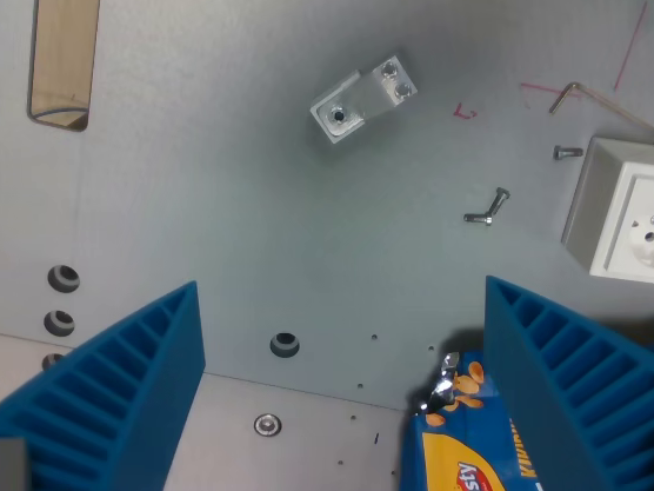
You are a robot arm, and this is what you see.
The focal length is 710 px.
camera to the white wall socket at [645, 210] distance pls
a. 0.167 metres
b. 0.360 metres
b
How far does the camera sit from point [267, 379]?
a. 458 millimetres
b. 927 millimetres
a
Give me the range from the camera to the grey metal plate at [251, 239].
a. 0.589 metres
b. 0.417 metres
b
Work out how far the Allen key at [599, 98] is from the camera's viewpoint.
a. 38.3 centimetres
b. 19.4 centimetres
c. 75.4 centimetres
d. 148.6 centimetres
a
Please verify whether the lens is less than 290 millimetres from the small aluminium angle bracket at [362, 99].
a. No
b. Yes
a
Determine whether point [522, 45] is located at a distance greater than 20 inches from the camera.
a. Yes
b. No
b
